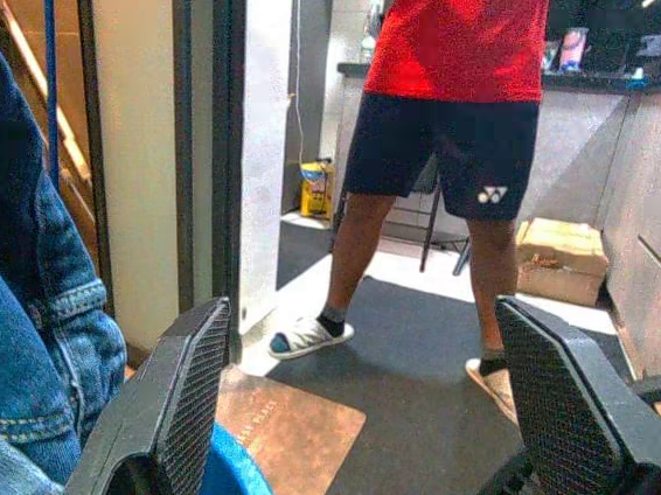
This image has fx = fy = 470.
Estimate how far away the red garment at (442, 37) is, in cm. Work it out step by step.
Physical size ~ 32.6 cm
Edge pixels: (380, 37), (543, 37)
Size in pixels = 543 - 380 = 163 px
Distance from the camera = focal length * physical size / size in pixels = 470 * 32.6 / 163 = 94.0 cm
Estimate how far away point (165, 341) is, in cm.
8.9
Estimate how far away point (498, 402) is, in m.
1.116
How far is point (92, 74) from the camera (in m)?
1.009
